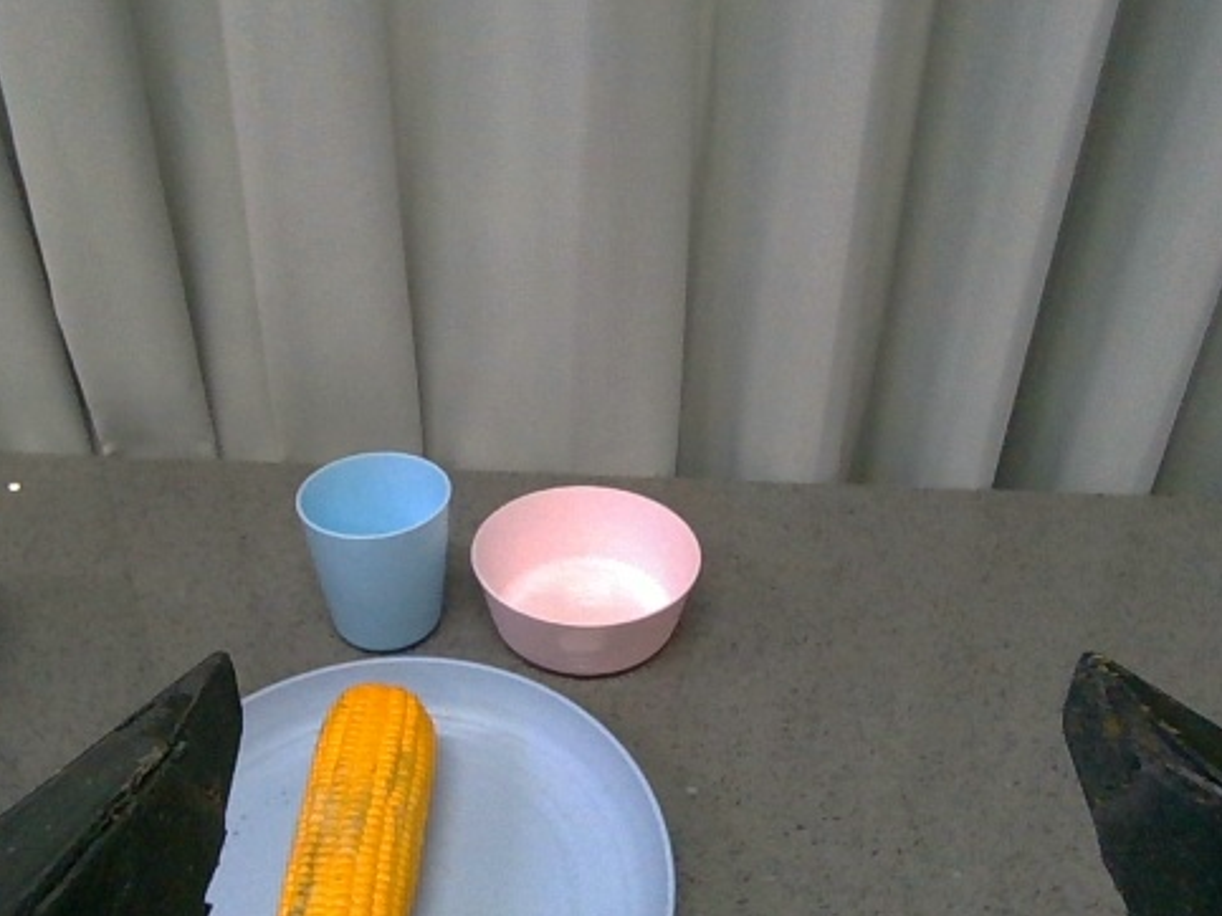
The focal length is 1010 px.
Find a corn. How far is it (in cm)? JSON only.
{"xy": [360, 826], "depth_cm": 37.6}
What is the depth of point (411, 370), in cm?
66.1
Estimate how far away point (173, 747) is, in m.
0.084
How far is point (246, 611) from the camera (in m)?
0.562
